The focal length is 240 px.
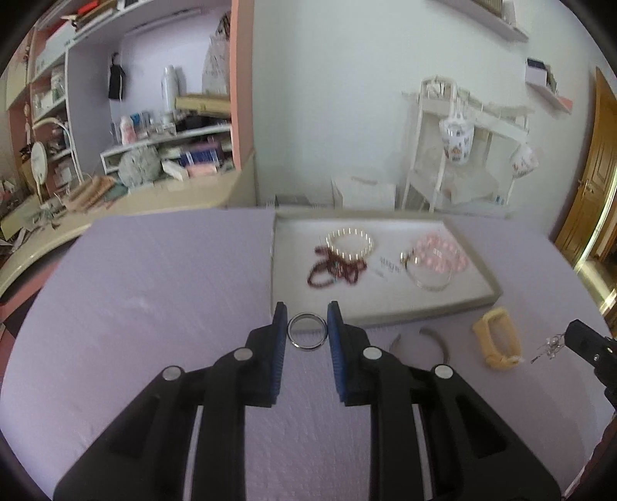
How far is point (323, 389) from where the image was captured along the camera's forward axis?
0.182 metres

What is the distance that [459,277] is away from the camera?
0.288 metres

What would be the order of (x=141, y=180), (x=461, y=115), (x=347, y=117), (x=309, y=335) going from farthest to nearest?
(x=347, y=117)
(x=141, y=180)
(x=461, y=115)
(x=309, y=335)

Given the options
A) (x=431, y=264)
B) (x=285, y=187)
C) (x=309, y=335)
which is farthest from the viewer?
(x=285, y=187)

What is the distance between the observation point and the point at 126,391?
0.496 ft

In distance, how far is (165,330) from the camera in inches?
8.46

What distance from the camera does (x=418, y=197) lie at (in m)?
0.845

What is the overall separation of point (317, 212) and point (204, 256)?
0.182 metres

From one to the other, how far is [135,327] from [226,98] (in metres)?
0.636

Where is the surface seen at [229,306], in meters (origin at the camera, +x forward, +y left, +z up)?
(0.249, 0.087, -0.060)

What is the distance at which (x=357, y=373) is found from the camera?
70 millimetres

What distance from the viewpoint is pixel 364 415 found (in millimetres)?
162

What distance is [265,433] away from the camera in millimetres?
148

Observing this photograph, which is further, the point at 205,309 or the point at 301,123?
the point at 301,123

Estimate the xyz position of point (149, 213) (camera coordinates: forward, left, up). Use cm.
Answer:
(42.2, 33.9, 8.3)

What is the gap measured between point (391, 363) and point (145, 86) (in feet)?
3.283

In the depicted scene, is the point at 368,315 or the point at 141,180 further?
the point at 141,180

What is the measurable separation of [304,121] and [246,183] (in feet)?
1.042

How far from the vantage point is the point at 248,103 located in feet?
2.050

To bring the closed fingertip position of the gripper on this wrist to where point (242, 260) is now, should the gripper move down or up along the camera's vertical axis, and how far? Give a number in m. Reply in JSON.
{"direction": "up", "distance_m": 0.024}

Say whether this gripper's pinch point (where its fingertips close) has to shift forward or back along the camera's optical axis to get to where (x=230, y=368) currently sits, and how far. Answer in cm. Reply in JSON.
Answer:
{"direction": "back", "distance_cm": 6.0}

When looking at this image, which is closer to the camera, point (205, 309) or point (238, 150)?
point (205, 309)

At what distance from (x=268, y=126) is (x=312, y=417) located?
2.733 feet

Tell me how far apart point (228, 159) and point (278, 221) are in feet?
1.237

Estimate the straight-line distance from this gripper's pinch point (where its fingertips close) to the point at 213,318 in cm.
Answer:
14.9

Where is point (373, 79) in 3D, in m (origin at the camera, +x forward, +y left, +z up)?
(0.642, -0.229, 0.598)

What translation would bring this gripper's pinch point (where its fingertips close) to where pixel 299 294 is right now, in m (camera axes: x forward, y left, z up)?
(0.134, 0.009, -0.013)
